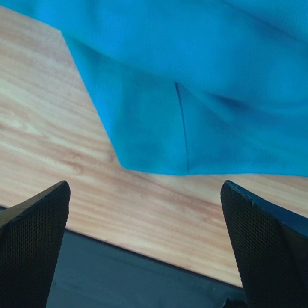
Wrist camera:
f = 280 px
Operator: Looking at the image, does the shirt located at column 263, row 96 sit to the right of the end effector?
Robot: yes
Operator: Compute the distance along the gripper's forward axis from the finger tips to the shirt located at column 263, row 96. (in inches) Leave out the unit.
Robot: 1.2
